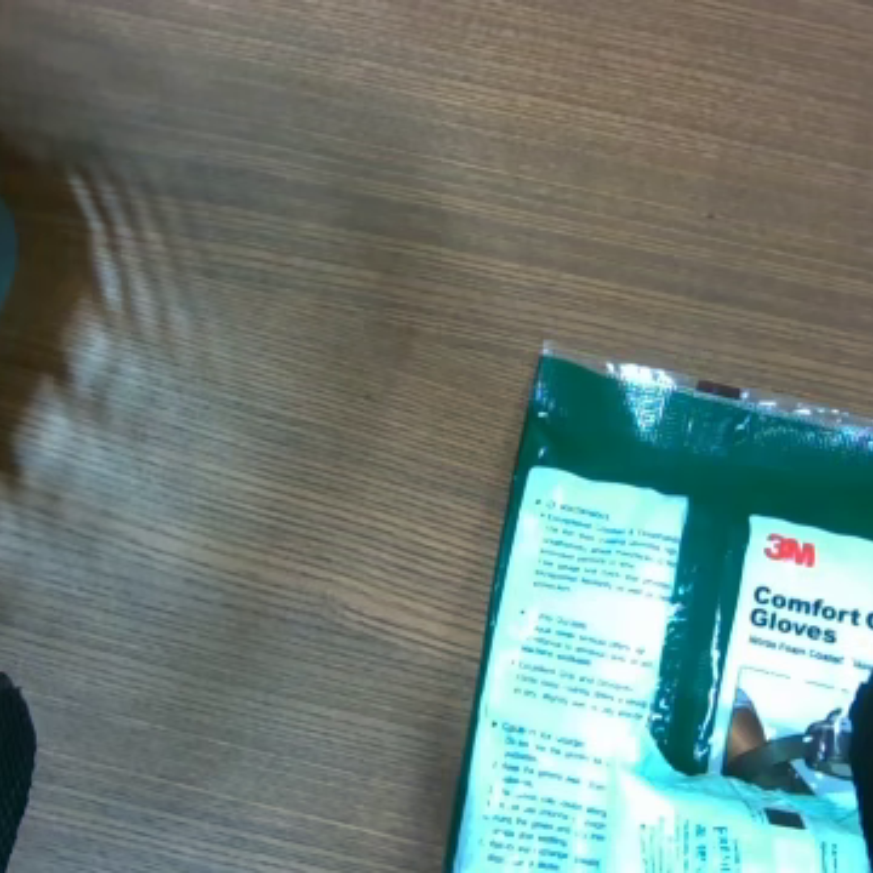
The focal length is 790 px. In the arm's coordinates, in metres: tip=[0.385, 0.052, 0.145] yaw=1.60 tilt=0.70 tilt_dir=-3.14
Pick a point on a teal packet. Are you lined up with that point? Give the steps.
Teal packet: pixel (719, 561)
Where the gripper would land, going straight down: (430, 667)
Offset right in the picture ≈ 0.090 m
Offset up in the picture ≈ 0.032 m
Picture right, in the arm's axes = (cos(yaw), sin(yaw)) = (cos(1.60), sin(1.60)) = (-0.029, 1.000)
Picture up, in the arm's axes = (-sin(yaw), cos(yaw)) = (-1.000, -0.029)
Move = offset right × picture right + offset up × picture up = 0.090 × (-0.029, 1.000) + 0.032 × (-1.000, -0.029) = (-0.035, 0.089) m
Goal = tip + move = (0.385, 0.052) + (-0.035, 0.089) = (0.350, 0.141) m
Length of the move = √((-0.035)² + 0.089²) = 0.096 m
Lined up (within 0.02 m)? 0.096 ≥ 0.02, so no
